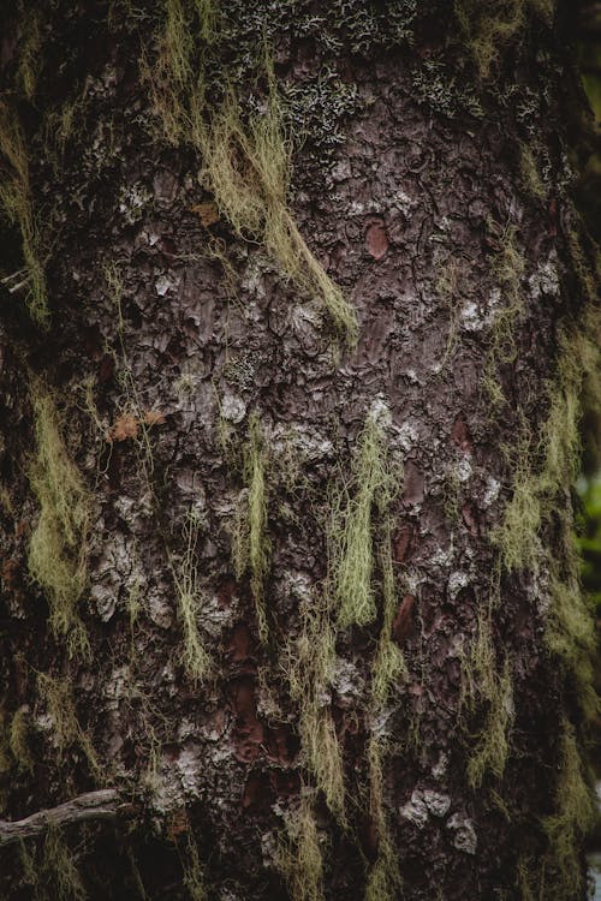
Q: The beard lichen strand @ x=59, y=523: how long? Answer in inches.
A: 7.0 inches
Q: Is the width of the beard lichen strand @ x=59, y=523 above 3 inches?
A: No
Q: How far from the camera would you say the green moss clump @ x=265, y=196 is? Answer in inches.
A: 23.2 inches
